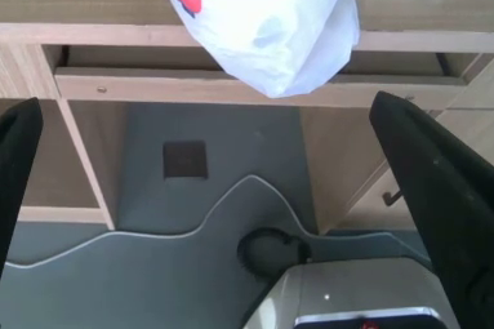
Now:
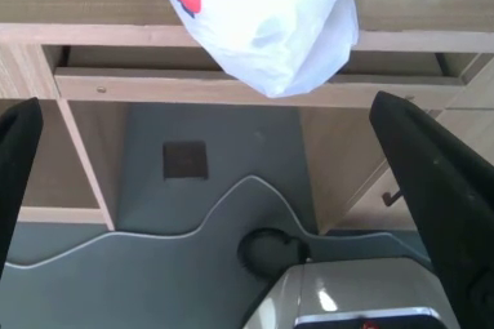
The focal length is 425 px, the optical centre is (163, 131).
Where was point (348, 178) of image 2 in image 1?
[349, 178]
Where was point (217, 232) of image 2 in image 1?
[217, 232]
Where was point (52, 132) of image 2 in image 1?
[52, 132]
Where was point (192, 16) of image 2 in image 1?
[193, 15]
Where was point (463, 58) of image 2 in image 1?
[464, 58]
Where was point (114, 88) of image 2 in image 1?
[114, 88]
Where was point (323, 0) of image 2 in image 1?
[324, 0]
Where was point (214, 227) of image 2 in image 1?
[214, 227]
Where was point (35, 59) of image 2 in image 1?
[35, 59]
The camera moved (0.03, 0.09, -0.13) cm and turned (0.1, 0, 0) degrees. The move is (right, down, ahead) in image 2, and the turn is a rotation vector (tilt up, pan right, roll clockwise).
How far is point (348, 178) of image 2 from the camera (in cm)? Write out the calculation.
Match in image 1: (349, 178)
Lens distortion: small
With the camera's turn undone = (349, 178) rotated by (-0.1, 0, 0) degrees = (349, 179)
Disparity in x = 349 - 348 = 1 px, too small to triangulate
Depth ≈ 84.4 cm
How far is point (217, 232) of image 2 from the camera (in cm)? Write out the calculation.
Match in image 1: (217, 232)
Lens distortion: small
With the camera's turn undone = (217, 232) rotated by (-0.1, 0, 0) degrees = (217, 233)
Disparity in y = 233 - 232 = 1 px, too small to triangulate
Depth ≈ 102.6 cm
